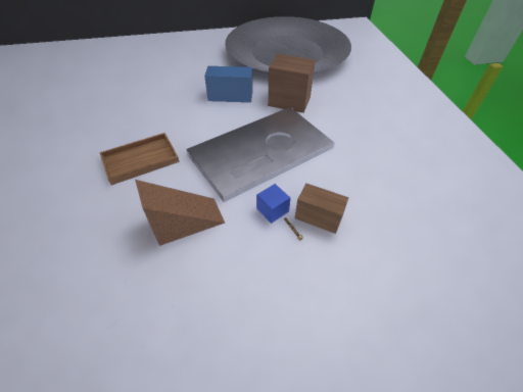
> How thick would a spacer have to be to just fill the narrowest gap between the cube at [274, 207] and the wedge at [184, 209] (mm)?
41 millimetres
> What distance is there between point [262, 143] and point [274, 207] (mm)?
128 millimetres
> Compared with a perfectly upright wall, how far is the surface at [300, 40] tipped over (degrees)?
88°
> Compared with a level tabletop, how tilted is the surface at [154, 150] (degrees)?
0°
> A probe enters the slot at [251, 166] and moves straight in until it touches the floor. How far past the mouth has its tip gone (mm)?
3 millimetres
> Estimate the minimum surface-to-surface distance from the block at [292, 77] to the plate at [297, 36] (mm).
19 millimetres
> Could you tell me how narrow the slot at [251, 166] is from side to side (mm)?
16 millimetres
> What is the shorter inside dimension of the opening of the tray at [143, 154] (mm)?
52 millimetres
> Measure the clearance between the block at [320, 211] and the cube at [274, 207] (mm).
9 millimetres
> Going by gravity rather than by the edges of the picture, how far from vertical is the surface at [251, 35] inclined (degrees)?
70°
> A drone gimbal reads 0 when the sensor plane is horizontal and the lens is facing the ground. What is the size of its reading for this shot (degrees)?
40°
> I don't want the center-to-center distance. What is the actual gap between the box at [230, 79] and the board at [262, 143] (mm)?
55 millimetres
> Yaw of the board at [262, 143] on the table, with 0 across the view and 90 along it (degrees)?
34°
